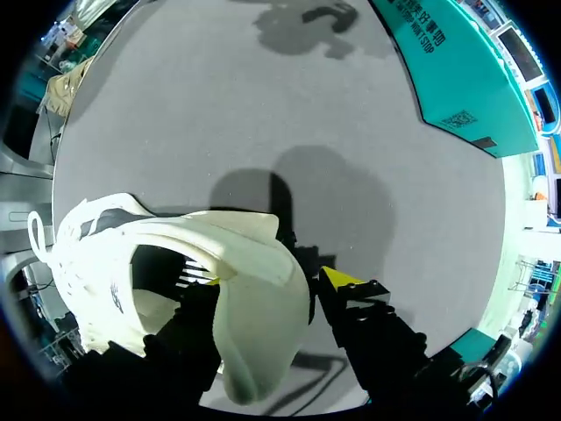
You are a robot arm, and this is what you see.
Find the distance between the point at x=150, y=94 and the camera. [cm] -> Around 15.0 cm.
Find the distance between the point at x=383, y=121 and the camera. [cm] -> Around 16.4 cm.
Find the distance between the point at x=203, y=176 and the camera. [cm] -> Around 15.3 cm.
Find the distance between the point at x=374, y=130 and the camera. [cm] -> Around 16.3 cm.
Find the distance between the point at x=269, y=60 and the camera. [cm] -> Around 15.8 cm.
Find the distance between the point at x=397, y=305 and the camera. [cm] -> Around 16.2 cm.
